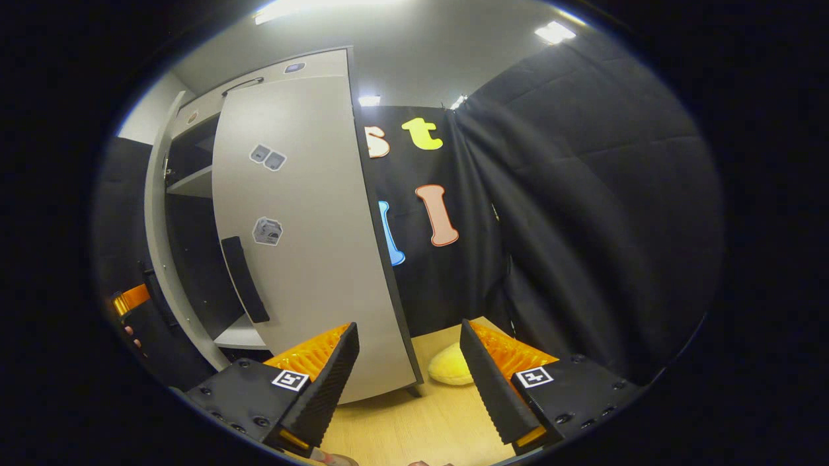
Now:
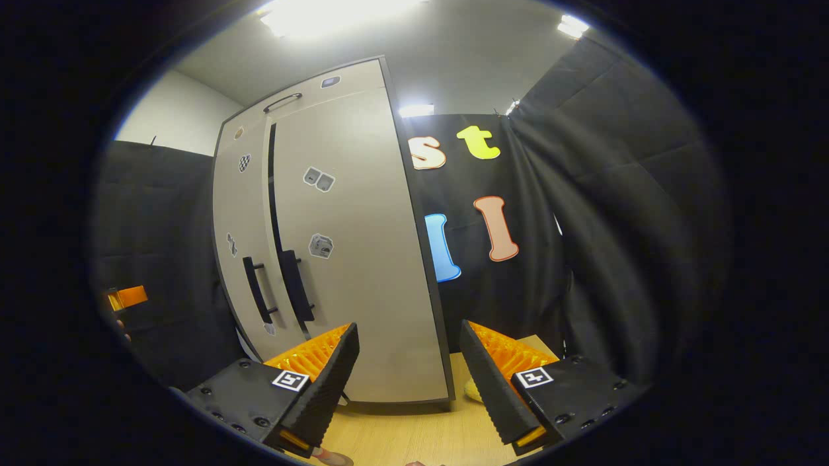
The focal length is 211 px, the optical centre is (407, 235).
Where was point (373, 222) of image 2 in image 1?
[327, 206]
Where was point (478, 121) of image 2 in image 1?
[424, 113]
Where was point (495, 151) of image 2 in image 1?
[438, 142]
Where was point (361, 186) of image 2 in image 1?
[315, 170]
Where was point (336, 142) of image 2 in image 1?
[293, 125]
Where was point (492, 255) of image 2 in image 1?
[434, 240]
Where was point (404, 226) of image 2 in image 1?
[359, 211]
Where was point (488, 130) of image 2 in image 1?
[433, 122]
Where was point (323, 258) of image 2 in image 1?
[270, 245]
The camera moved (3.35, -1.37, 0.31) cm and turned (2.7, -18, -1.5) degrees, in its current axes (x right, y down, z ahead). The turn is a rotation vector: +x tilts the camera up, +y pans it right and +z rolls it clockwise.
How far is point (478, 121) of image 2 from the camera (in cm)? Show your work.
Match in image 1: (424, 113)
Lens distortion: too large to triangulate
Estimated depth ~ 100.8 cm
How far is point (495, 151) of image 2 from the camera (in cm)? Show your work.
Match in image 1: (438, 142)
Lens distortion: too large to triangulate
Estimated depth ~ 94.4 cm
